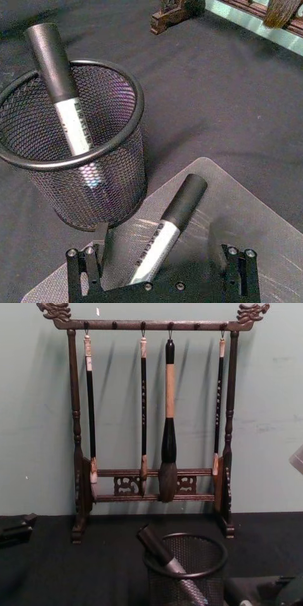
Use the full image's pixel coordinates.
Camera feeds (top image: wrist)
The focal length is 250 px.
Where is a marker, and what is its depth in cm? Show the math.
Position in the image: (170, 224)
Endpoints: (157, 227), (177, 237)
Apparent span = sqrt((177 - 157)**2 + (237 - 227)**2) = 22 px
Actual span ~ 1.7 cm
Distance = focal length * actual span / apparent span = 250 * 1.7 / 22 = 19.3 cm
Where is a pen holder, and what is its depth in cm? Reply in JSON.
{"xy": [104, 189], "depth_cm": 14.9}
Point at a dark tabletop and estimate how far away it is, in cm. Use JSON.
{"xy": [231, 95], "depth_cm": 27.9}
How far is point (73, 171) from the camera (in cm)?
12.3
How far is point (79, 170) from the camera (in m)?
0.124
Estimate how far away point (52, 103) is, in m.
0.156
